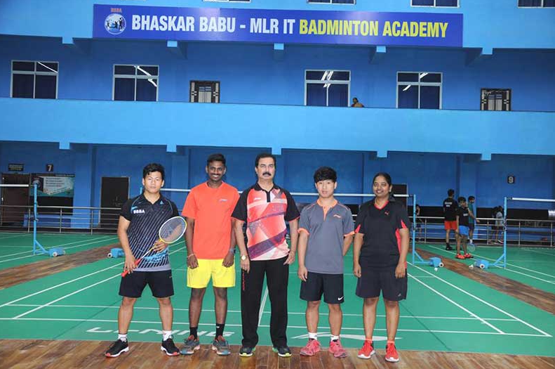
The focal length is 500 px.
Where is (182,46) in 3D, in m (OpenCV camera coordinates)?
(-3.78, -5.45, 19.74)

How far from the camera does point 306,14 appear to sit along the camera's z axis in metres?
19.0

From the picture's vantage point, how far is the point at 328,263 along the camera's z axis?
5.13 metres

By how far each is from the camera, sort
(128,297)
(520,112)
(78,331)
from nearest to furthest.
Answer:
(128,297) → (78,331) → (520,112)

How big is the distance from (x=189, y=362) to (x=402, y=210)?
2.66 m

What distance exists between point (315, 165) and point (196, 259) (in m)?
16.3

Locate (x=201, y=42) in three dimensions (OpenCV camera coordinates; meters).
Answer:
(-3.10, -5.75, 20.20)

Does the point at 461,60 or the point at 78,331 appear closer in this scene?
the point at 78,331

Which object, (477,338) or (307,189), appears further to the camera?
(307,189)

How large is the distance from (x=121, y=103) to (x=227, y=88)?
433 cm

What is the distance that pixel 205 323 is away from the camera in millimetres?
6652

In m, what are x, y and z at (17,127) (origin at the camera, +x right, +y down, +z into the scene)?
(-9.87, -2.16, 18.89)

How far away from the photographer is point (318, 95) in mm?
20822

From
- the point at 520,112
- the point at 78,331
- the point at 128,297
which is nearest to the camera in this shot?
the point at 128,297

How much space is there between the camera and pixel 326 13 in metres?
19.1

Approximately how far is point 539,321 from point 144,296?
6.13m

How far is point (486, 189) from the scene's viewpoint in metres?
21.2

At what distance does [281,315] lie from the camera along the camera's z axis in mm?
5115

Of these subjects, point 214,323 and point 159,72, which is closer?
point 214,323

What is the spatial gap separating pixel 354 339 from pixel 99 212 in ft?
57.4

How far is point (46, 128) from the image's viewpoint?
18.9 m

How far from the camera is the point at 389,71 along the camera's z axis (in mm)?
20693

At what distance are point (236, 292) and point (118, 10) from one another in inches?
560
